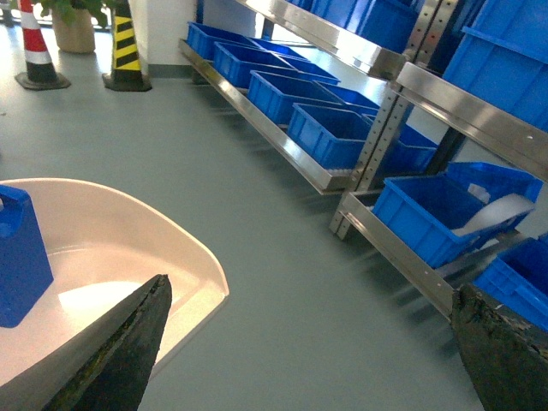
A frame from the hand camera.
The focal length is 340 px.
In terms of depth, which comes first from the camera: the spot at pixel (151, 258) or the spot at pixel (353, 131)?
the spot at pixel (151, 258)

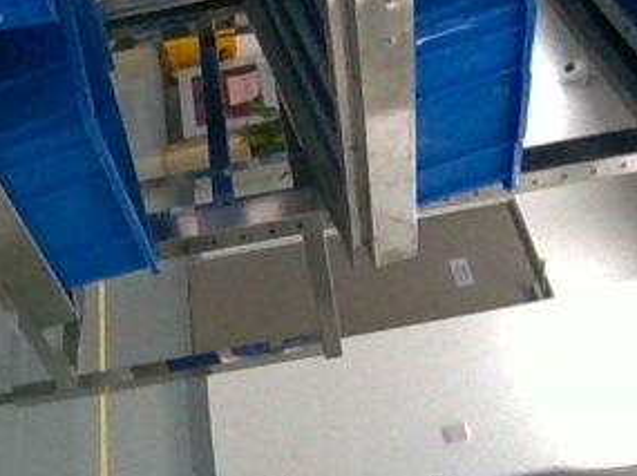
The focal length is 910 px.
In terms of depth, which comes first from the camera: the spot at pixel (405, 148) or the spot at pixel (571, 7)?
the spot at pixel (405, 148)

